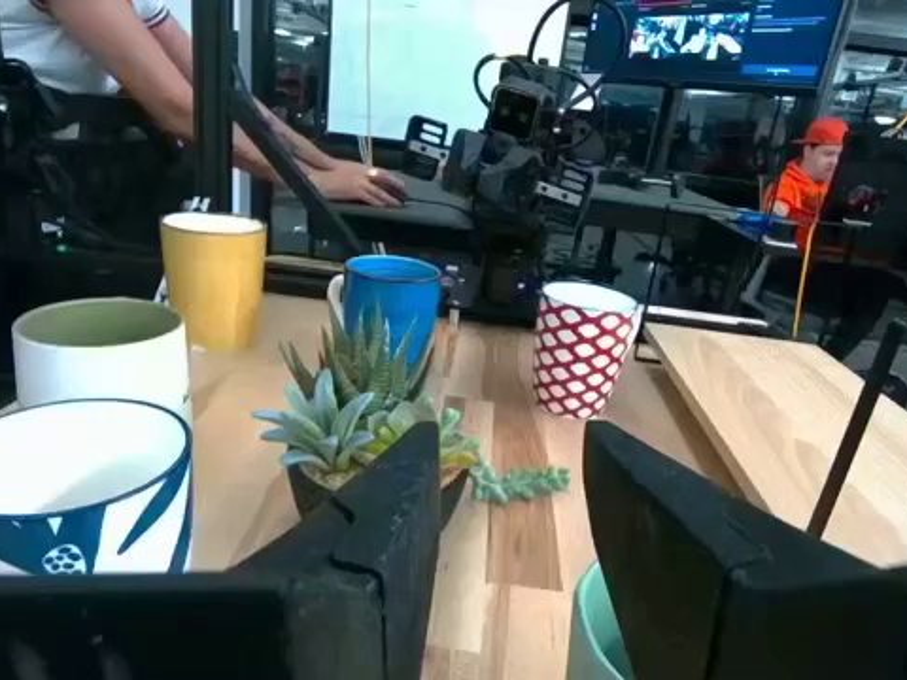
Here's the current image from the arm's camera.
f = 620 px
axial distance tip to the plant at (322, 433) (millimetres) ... 170
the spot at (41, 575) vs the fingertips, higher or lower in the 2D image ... lower
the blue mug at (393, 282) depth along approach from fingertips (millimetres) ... 401
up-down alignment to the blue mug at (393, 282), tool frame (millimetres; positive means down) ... 78
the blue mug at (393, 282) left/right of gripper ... left
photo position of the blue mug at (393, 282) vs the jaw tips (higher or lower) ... higher
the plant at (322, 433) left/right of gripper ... left
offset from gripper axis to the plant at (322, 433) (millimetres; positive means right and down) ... -79, 93
